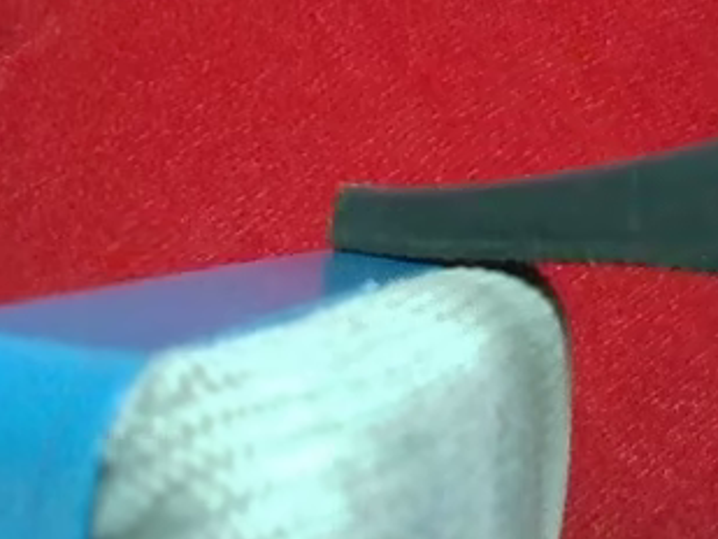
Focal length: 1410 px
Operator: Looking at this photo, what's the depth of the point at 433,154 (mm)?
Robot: 415 millimeters
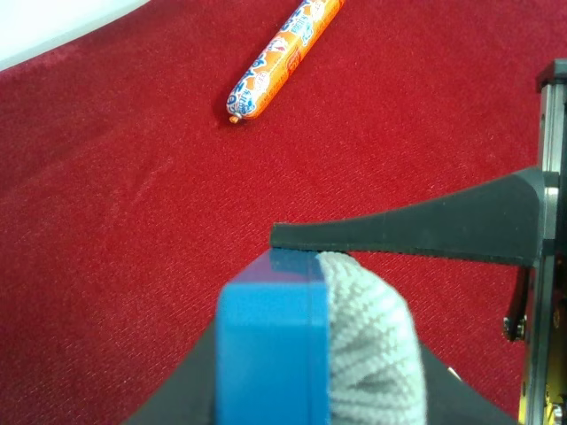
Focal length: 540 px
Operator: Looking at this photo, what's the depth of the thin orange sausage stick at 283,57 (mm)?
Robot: 421 millimeters
